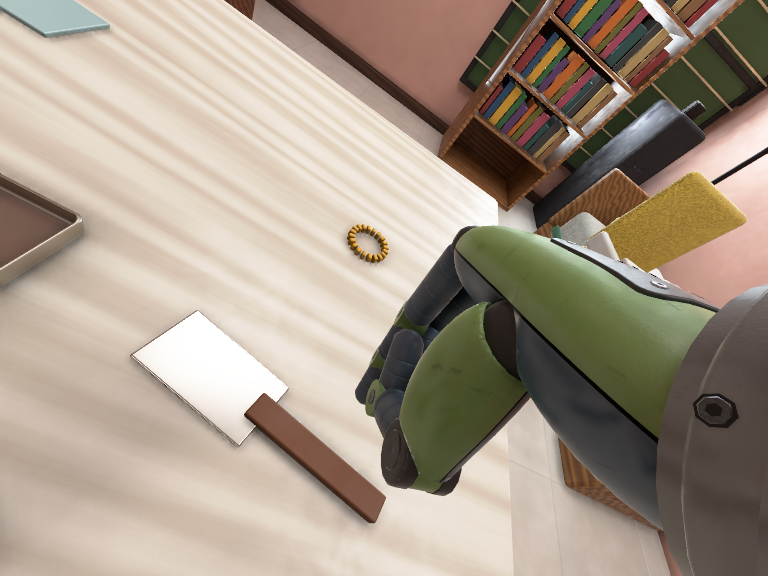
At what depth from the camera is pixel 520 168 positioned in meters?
3.010

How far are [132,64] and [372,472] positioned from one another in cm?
56.9

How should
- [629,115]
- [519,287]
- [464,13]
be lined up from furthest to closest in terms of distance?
[629,115]
[464,13]
[519,287]

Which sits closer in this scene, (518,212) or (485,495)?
(485,495)

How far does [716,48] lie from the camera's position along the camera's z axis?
2217 mm

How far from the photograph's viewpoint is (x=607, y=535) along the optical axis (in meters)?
1.416

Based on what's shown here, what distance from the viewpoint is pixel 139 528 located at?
19.2cm

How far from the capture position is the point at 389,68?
283.1 centimetres

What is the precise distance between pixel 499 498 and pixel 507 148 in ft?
10.675

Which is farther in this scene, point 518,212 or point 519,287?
point 518,212

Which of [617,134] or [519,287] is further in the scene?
[617,134]

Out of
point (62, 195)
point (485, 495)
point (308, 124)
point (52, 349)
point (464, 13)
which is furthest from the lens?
point (464, 13)

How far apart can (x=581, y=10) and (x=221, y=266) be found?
8.770 ft

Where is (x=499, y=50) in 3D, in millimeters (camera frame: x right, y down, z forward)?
(953, -1961, 2515)

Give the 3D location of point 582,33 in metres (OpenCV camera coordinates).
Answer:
(1.263, -1.619, 1.938)

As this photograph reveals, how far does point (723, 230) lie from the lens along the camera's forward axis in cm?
135.9

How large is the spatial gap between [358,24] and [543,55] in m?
1.605

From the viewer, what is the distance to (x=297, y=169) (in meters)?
0.449

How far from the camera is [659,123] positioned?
2.267 metres

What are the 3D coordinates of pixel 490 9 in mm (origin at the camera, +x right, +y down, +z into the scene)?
(839, -2195, 2401)

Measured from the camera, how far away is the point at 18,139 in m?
0.277

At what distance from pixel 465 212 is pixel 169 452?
60.9 centimetres

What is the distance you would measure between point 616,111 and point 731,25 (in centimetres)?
100.7
